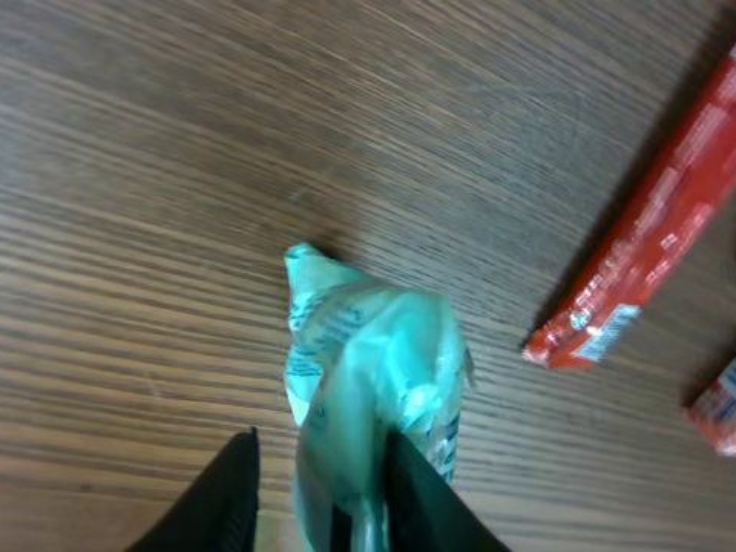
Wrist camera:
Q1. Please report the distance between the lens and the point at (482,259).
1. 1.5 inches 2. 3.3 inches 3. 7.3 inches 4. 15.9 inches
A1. 3.

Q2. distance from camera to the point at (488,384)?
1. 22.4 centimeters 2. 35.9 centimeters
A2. 1.

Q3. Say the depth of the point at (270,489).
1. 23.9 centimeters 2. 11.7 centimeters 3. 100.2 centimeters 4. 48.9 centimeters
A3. 1.

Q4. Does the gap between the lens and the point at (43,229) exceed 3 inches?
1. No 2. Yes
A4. 2.

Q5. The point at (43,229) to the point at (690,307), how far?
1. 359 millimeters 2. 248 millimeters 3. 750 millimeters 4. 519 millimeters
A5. 2.

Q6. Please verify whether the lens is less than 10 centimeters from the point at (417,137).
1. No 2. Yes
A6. 1.

